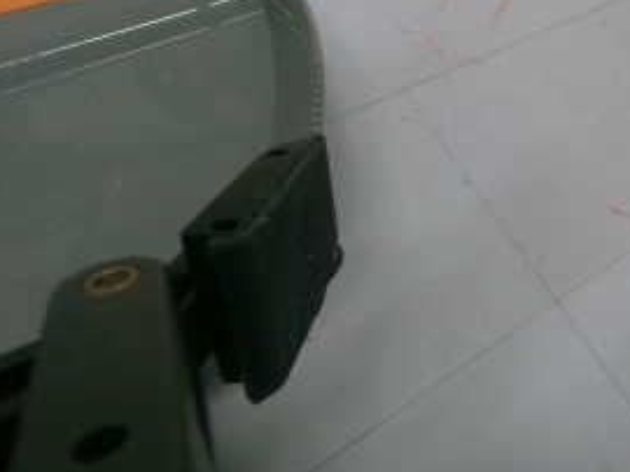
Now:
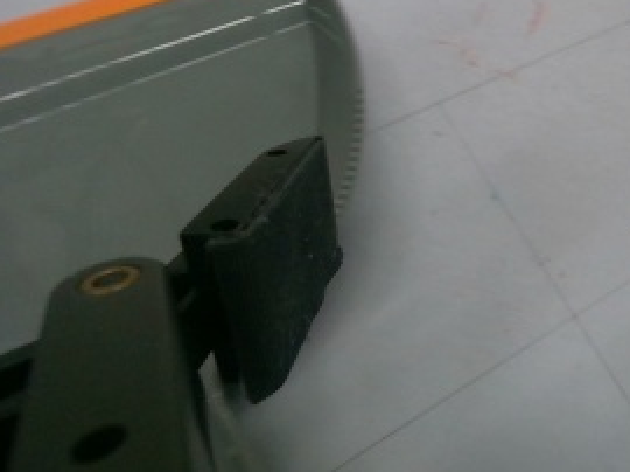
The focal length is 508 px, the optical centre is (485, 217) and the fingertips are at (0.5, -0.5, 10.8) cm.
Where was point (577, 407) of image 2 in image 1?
[565, 396]
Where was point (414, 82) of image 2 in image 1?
[377, 70]
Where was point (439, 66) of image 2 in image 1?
[404, 53]
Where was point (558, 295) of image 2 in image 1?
[539, 280]
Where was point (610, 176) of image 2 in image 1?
[584, 158]
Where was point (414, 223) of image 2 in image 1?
[382, 210]
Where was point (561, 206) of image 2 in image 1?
[536, 190]
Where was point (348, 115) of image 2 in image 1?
[308, 101]
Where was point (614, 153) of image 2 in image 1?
[588, 135]
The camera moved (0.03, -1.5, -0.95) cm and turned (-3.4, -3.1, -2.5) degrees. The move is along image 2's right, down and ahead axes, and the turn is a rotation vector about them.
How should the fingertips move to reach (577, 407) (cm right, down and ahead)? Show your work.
In image 1: (565, 396)
Lens distortion: small
Without the rotation = (565, 396) rotated by (3.4, 3.1, 2.5) degrees = (584, 368)
Parallax in y = 368 - 407 = -39 px
Pixels from centre = 368 - 217 = 151 px
Depth = (focal length * move down - pixels from centre * move ahead) / parallax = (508 * (-1.5) - 151 * (-0.95)) / (-39) = (-762 - (-143.45)) / (-39) = -618.55 / (-39) = 15.9 cm
Right of the camera = (x - centre x) * depth / focal length = (577 - 485) * 15.9 / 508 = 2.9 cm
Down from the camera = (y - centre y) * depth / focal length = (407 - 217) * 15.9 / 508 = 5.9 cm
From the fingertips = (right, down, depth) - fingertips = (2.9, 5.9, 15.9) - (0.5, -0.5, 10.8) = (2.4, 6.4, 5.1) cm
Would the fingertips close on that exact spot? no
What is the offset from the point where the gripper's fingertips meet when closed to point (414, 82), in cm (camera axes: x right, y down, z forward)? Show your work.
In image 1: (377, 70)
Lens distortion: small
Without the rotation = (377, 70) rotated by (3.4, 3.1, 2.5) degrees = (411, 34)
Parallax in y = 34 - 82 = -48 px
Pixels from centre = 34 - 217 = -183 px
Depth = (focal length * move down - pixels from centre * move ahead) / parallax = (508 * (-1.5) - (-183) * (-0.95)) / (-48) = (-762 - 173.85) / (-48) = -935.85 / (-48) = 19.5 cm
Right of the camera = (x - centre x) * depth / focal length = (414 - 485) * 19.5 / 508 = -2.7 cm
Down from the camera = (y - centre y) * depth / focal length = (82 - 217) * 19.5 / 508 = -5.2 cm
From the fingertips = (right, down, depth) - fingertips = (-2.7, -5.2, 19.5) - (0.5, -0.5, 10.8) = (-3.2, -4.7, 8.7) cm
Would the fingertips close on that exact spot? no
